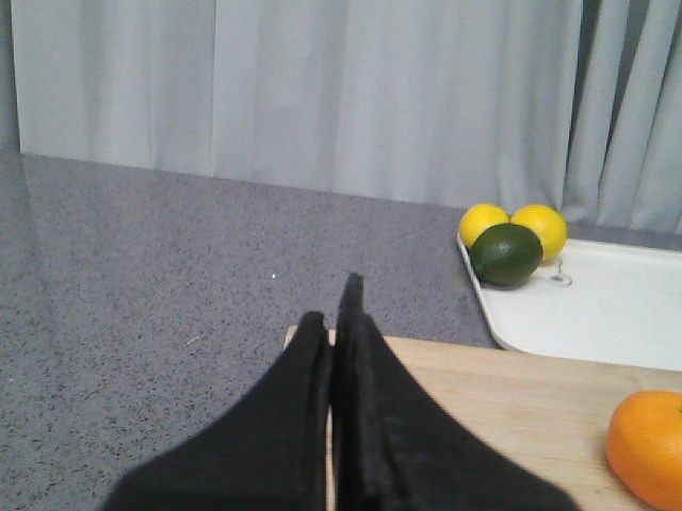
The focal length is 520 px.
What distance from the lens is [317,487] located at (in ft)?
0.224

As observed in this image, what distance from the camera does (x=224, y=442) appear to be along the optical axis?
2.63 inches

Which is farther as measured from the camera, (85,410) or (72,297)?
(72,297)

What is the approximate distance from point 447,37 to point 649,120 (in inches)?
12.02

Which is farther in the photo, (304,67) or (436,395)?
(304,67)

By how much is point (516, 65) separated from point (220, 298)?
49.6 centimetres

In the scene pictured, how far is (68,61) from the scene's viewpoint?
746 mm

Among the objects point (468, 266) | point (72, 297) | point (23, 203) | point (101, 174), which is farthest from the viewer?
point (101, 174)

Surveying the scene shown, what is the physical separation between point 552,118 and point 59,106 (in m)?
0.707

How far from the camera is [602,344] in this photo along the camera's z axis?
49.3 cm

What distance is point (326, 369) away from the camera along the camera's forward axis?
109 mm

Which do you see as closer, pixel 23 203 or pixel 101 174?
pixel 23 203

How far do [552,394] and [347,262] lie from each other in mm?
264

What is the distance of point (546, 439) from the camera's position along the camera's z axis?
356mm

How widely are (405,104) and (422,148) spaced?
0.069 metres

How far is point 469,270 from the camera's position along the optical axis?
0.580m

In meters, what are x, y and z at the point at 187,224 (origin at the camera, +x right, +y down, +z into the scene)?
(-0.190, -0.010, 0.643)

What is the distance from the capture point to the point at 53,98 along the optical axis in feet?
2.527

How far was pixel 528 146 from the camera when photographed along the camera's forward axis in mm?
749

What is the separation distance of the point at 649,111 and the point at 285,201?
1.697 feet

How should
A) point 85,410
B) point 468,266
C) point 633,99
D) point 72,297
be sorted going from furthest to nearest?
point 633,99
point 468,266
point 72,297
point 85,410

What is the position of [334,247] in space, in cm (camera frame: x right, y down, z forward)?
(-0.9, 1.9, 62.5)

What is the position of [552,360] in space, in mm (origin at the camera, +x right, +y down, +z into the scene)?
(175, 107, 437)
